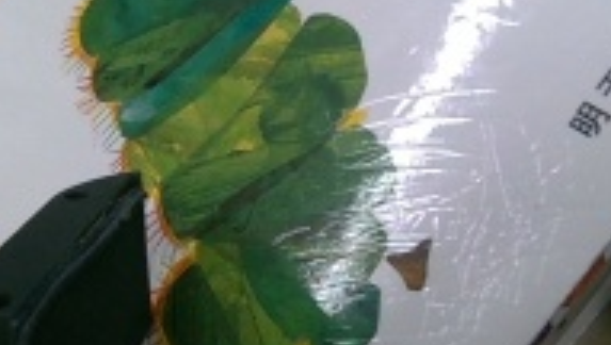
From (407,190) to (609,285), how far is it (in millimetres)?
35

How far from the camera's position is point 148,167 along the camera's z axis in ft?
0.33

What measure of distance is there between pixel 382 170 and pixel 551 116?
0.067 feet

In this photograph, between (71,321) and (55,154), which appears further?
(55,154)

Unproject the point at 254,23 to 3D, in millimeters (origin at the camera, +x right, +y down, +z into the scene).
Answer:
(-7, -21, 99)

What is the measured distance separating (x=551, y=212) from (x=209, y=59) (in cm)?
5.3

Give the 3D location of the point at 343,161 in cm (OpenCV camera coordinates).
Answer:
(0.5, -0.1, 8.6)

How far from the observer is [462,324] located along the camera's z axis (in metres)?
0.07

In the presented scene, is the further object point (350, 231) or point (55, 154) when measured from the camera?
point (55, 154)

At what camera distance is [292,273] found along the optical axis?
0.278 ft

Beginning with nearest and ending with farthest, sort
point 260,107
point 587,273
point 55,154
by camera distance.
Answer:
1. point 587,273
2. point 260,107
3. point 55,154

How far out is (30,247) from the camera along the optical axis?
0.250 feet

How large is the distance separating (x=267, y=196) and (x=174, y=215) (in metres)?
0.01

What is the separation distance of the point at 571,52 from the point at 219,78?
48 mm

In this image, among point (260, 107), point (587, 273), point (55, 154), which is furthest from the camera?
point (55, 154)

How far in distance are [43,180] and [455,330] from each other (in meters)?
0.07

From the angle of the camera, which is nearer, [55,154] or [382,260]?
[382,260]

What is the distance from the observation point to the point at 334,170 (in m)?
0.09

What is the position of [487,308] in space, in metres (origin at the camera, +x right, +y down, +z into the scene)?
(0.020, 0.015, 0.074)

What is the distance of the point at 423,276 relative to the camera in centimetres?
7.8

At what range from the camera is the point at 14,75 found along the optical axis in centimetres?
13.2

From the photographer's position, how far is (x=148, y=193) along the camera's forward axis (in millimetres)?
99

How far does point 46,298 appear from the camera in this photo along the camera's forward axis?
6.9 centimetres
